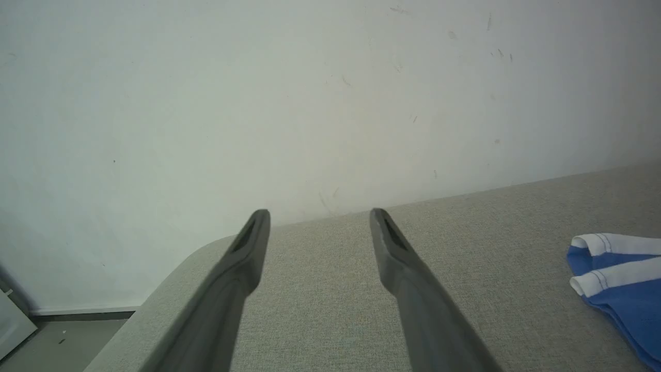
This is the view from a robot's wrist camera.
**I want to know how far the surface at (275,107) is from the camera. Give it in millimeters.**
537

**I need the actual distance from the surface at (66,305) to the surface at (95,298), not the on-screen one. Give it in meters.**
0.20

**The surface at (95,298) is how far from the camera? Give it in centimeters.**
94

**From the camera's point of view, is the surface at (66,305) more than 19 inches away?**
Yes.

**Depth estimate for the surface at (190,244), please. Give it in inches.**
29

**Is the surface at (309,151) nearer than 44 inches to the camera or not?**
Yes.

